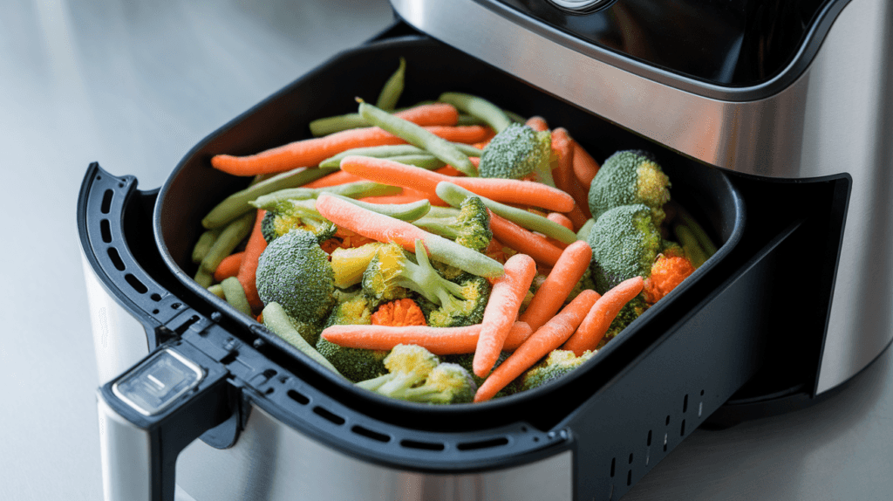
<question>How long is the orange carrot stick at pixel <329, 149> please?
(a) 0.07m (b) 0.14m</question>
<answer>b</answer>
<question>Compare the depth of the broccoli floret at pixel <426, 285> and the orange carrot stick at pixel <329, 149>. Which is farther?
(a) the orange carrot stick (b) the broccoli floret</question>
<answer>a</answer>
